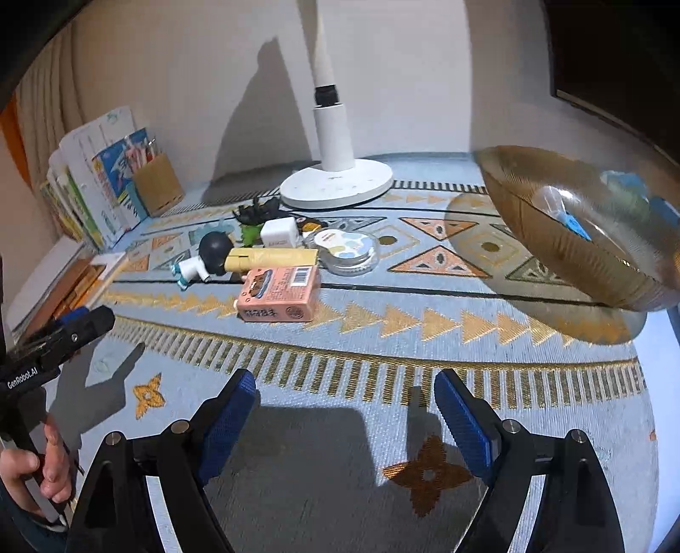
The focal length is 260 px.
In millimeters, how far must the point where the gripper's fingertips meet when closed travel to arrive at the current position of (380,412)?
30

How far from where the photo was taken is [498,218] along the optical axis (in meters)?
0.245

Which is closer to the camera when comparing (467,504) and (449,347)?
(467,504)

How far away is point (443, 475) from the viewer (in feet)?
0.332

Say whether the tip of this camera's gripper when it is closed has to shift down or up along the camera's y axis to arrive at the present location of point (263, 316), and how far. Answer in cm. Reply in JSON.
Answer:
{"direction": "up", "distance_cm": 2.6}

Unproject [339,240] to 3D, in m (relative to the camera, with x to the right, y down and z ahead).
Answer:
(-0.003, -0.053, 0.221)

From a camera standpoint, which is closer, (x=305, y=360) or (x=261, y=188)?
(x=305, y=360)

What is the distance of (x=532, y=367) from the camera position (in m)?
0.129

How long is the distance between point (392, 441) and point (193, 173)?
2.030 ft

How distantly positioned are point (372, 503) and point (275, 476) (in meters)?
0.052

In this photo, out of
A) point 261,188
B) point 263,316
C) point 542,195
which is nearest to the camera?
point 263,316

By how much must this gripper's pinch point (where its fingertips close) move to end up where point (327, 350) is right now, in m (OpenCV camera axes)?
(-0.011, -0.006, 0.036)

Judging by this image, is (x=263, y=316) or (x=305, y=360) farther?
(x=263, y=316)

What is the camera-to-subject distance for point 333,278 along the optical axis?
211mm

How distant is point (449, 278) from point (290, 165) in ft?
1.239

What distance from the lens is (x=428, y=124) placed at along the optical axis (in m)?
0.325

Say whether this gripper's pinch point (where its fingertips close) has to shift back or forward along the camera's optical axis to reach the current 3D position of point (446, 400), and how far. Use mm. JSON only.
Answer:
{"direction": "back", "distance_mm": 33}

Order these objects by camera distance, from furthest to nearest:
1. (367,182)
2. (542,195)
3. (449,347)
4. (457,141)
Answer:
(457,141) → (367,182) → (542,195) → (449,347)

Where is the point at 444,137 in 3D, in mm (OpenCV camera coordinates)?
(161, -259, 334)

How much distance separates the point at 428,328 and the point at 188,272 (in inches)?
8.65

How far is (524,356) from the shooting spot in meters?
0.135

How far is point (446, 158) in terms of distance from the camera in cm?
35.4

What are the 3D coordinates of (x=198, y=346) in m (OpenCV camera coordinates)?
(-0.112, 0.035, 0.181)

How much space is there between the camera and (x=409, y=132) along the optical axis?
13.49 inches

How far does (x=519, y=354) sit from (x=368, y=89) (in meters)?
0.401

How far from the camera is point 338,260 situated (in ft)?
0.678

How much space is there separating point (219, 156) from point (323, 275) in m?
0.424
